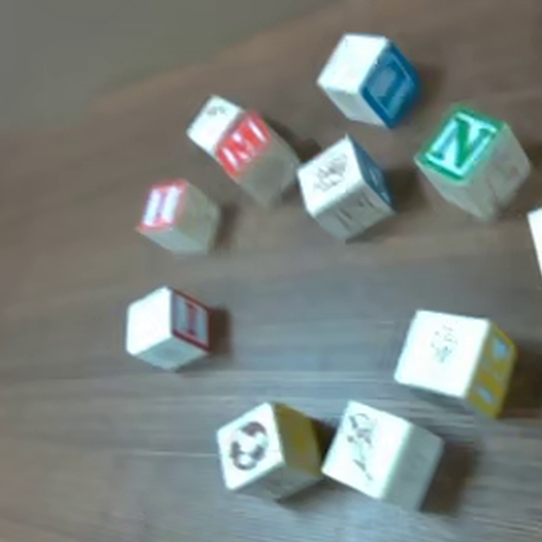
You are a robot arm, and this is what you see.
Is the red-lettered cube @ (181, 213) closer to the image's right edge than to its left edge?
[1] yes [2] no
2
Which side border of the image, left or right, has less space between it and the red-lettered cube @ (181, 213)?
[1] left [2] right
1
